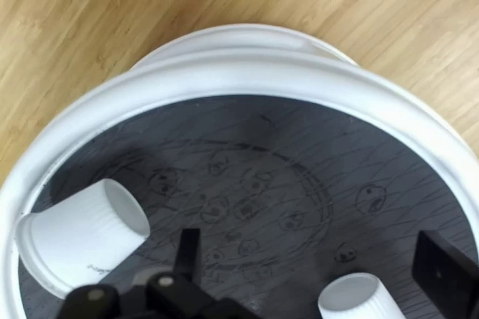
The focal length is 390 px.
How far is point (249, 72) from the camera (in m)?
0.166
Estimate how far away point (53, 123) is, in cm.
18.2
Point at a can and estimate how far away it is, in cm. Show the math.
Pixel: (82, 239)
Endpoints: (25, 266), (142, 210)
Size in pixels = sqrt((142 - 25)**2 + (266 - 210)**2) = 130 px
Physical size ~ 5.9 cm
Depth = focal length * physical size / size in pixels = 390 * 5.9 / 130 = 17.7 cm
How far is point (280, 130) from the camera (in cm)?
18.7
